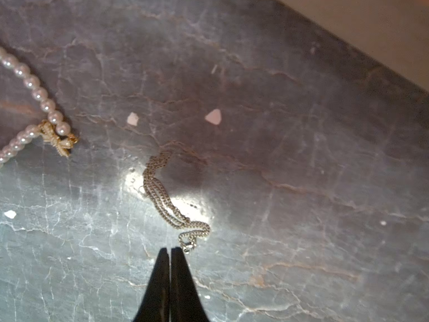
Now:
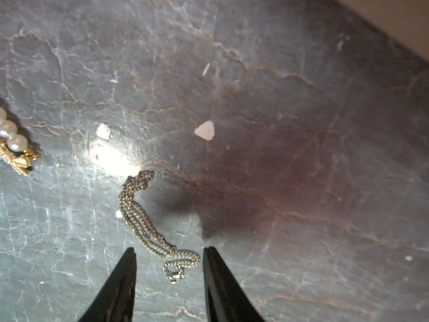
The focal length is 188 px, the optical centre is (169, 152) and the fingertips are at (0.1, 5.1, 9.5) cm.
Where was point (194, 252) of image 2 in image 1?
[204, 223]
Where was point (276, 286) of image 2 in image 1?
[275, 253]
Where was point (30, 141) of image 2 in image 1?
[72, 128]
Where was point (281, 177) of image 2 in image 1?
[275, 154]
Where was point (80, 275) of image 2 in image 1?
[105, 249]
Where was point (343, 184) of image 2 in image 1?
[324, 158]
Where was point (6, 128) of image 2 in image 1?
[55, 116]
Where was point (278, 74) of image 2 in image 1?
[269, 72]
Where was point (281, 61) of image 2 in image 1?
[271, 62]
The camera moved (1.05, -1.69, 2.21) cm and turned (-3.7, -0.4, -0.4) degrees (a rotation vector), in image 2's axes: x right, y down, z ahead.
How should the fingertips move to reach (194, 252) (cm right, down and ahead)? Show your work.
Match in image 1: (204, 223)
Lens distortion: small
Corrected for the turn = (204, 223) rotated by (3.7, 0.4, 0.4) degrees = (204, 210)
Disparity in y = 210 − 252 = -42 px
Pixels from centre = 210 − 152 = 58 px
Depth = (focal length × move down − pixels from centre × move ahead) / disparity = (188 × (-1.69) − 58 × 2.21) / (-42) = (-317.72 − 128.18) / (-42) = -445.9 / (-42) = 10.6 cm
Right of the camera ≈ 1.4 cm
Down from the camera ≈ 5.3 cm
From the fingertips = (right, down, depth) − fingertips = (1.4, 5.3, 10.6) − (0.1, 5.1, 9.5) = (1.3, 0.2, 1.1) cm
Would the fingertips close on that exact spot? maybe
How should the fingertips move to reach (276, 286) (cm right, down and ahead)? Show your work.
Match in image 1: (275, 253)
Lens distortion: small
Corrected for the turn = (275, 253) rotated by (3.7, 0.4, 0.4) degrees = (273, 239)
Disparity in y = 239 − 286 = -47 px
Pixels from centre = 239 − 152 = 87 px
Depth = (focal length × move down − pixels from centre × move ahead) / disparity = (188 × (-1.69) − 87 × 2.21) / (-47) = (-317.72 − 192.27) / (-47) = -509.99 / (-47) = 10.9 cm
Right of the camera ≈ 6.3 cm
Down from the camera ≈ 7.2 cm
From the fingertips = (right, down, depth) − fingertips = (6.3, 7.2, 10.9) − (0.1, 5.1, 9.5) = (6.2, 2.1, 1.4) cm
Would the fingertips close on that exact spot? no
